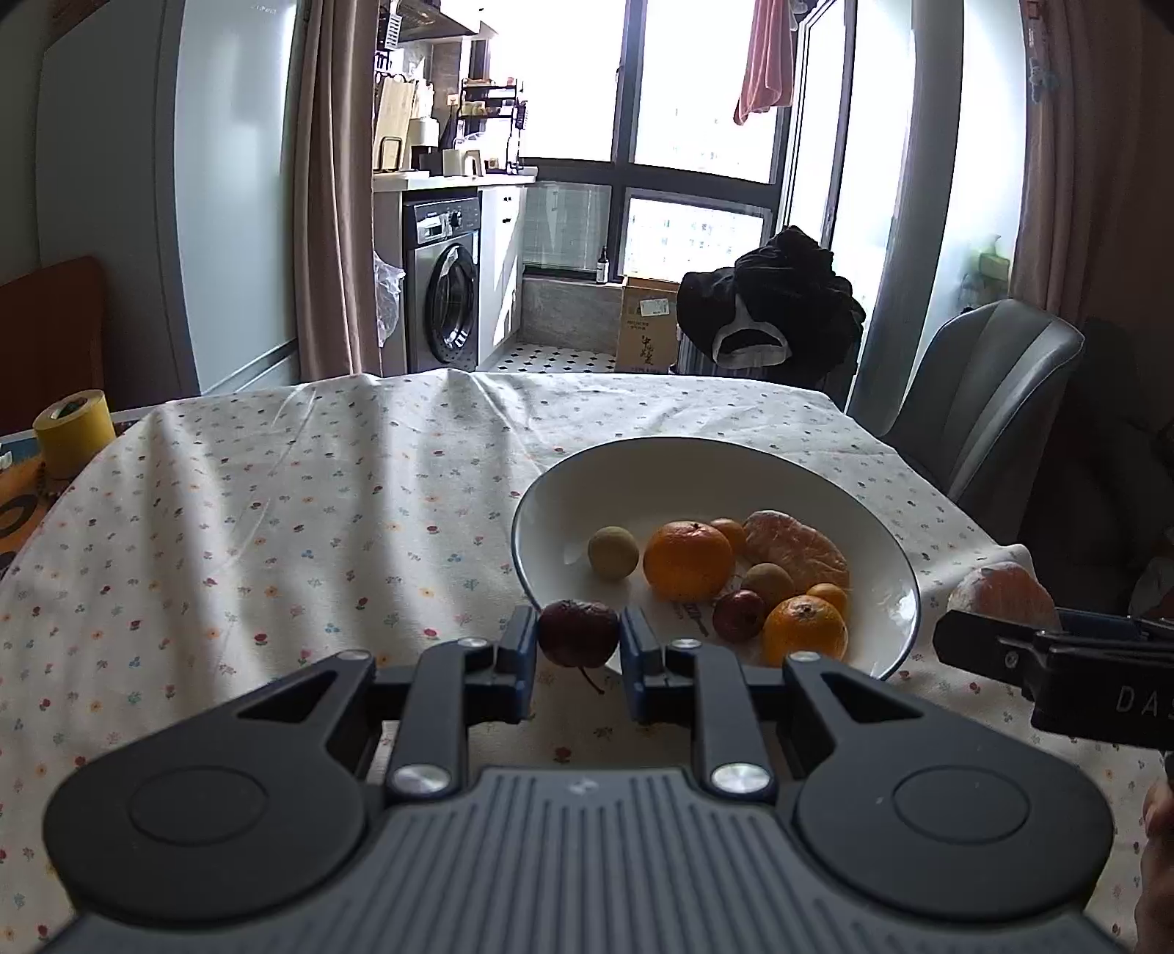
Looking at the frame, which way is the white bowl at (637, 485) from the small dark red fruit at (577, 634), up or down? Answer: up
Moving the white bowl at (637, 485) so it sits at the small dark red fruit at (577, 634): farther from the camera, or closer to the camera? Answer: closer
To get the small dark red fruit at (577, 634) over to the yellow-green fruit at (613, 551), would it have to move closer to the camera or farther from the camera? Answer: farther
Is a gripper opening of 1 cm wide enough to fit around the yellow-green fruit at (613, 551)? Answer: no
